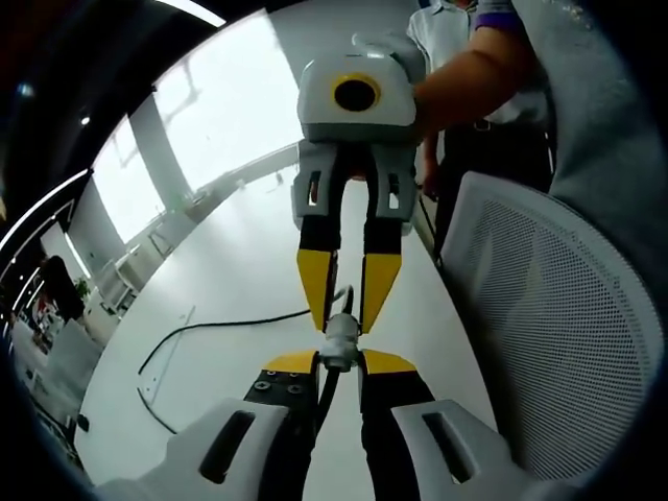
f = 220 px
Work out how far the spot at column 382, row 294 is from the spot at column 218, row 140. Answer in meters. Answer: Looks like 2.954 meters.
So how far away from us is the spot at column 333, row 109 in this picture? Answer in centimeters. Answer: Depth: 11.0 centimeters.
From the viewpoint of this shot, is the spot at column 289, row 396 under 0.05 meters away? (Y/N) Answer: N
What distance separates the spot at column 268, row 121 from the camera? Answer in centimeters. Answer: Looks like 208.0 centimeters.
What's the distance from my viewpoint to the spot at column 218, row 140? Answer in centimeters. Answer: The spot at column 218, row 140 sits about 221.5 centimeters away.
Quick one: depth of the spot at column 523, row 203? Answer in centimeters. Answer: Approximately 18.1 centimeters.
